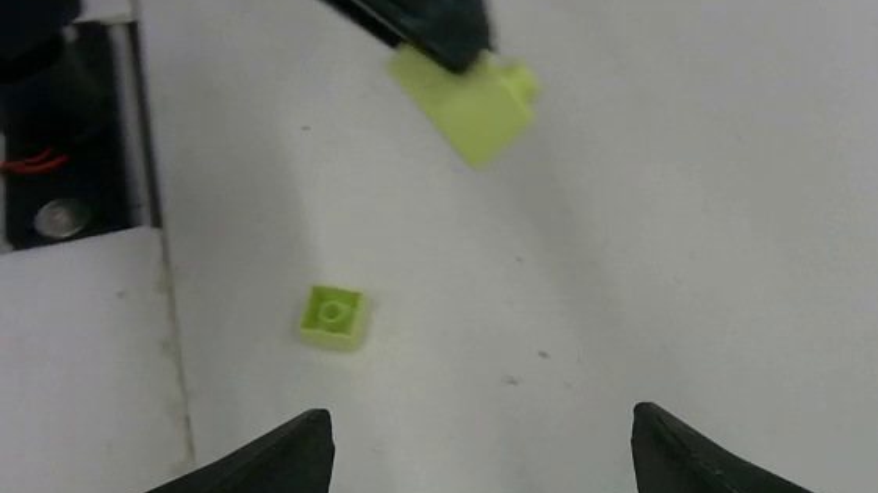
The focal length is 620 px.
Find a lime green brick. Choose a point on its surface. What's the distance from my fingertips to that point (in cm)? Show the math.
Where the fingertips would meet: pixel (482, 421), depth ≈ 14.9 cm
Lime green brick: pixel (478, 108), depth ≈ 13.9 cm
Ahead = object depth - fingertip depth = 13.9 - 14.9 = -1.0 cm
Right of the fingertips ≈ -0.1 cm
Down from the fingertips ≈ -7.1 cm
Straight-line distance = √(ahead² + right² + down²) = √((-1.0)² + (-0.1)² + (-7.1)²) = 7.2 cm
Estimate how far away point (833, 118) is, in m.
0.504
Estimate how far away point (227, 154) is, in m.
0.430
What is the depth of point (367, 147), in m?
0.444
